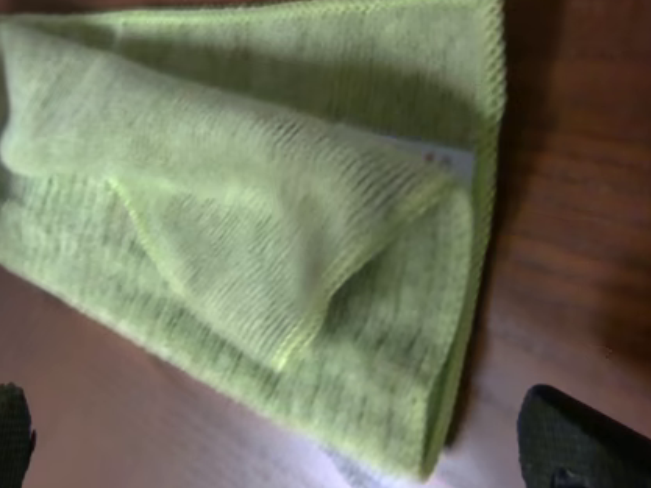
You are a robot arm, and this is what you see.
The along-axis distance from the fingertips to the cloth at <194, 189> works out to eight centimetres.
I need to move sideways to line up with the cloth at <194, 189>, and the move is two centimetres left.
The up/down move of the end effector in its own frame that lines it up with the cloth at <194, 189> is two centimetres up.
